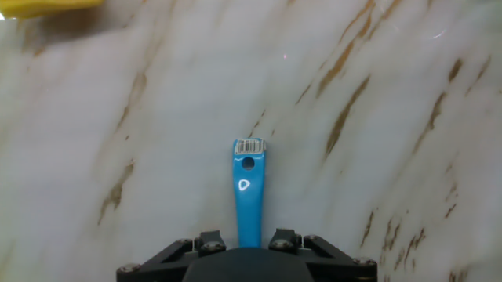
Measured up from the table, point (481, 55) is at 0.0 inches.
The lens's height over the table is 10.8 inches.
